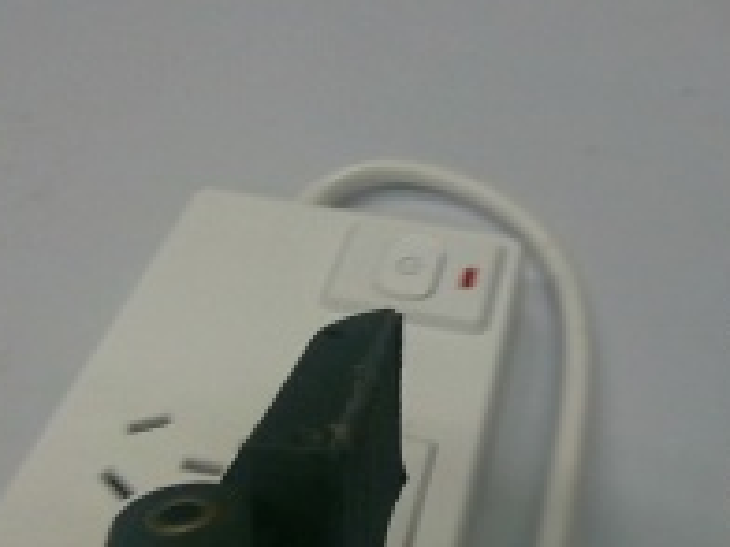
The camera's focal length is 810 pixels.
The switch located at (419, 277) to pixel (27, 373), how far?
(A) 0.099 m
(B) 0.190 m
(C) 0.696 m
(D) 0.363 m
(A) 0.099 m
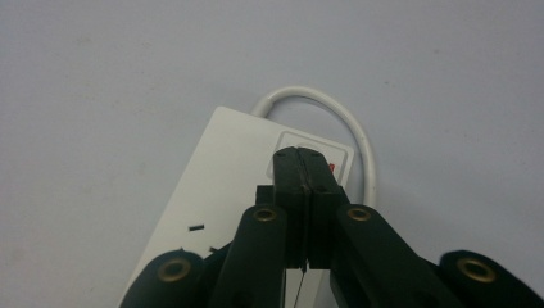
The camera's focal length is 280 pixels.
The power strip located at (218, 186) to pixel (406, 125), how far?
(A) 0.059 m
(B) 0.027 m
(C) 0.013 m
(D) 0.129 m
(D) 0.129 m
